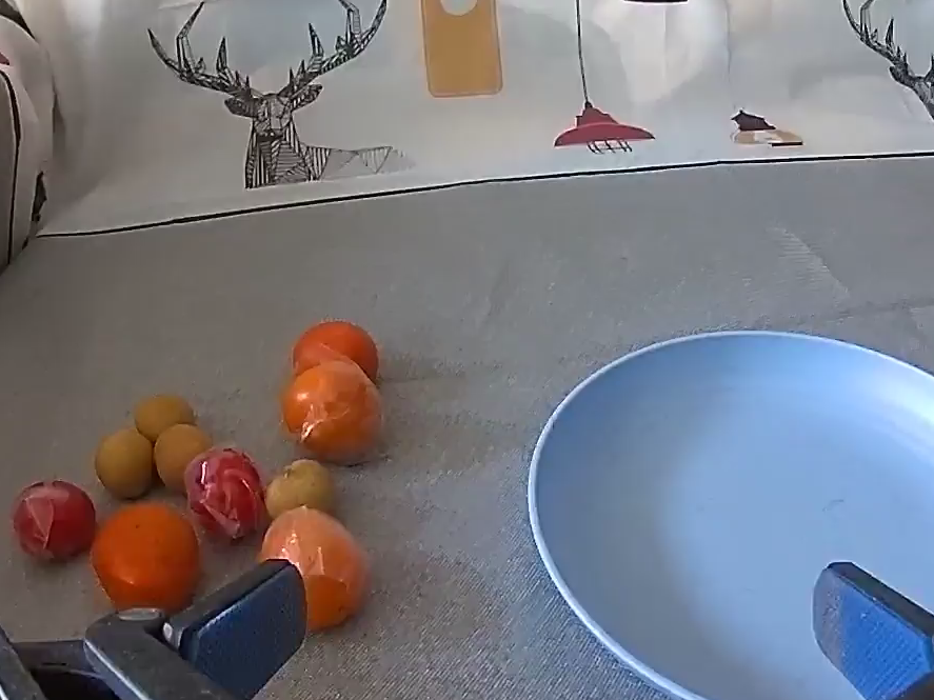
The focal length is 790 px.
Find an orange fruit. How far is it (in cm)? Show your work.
Pixel: (319, 560)
Opposite edges: (282, 512), (354, 616)
Size in pixels = sqrt((354 - 282)**2 + (616 - 512)**2) = 126 px
Real size ~ 4.0 cm
Distance = focal length * real size / size in pixels = 790 * 4.0 / 126 = 25.1 cm
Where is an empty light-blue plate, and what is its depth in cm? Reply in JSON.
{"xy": [693, 437], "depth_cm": 30.6}
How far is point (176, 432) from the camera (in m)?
0.282
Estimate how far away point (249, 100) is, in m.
0.548
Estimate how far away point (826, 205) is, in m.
0.518
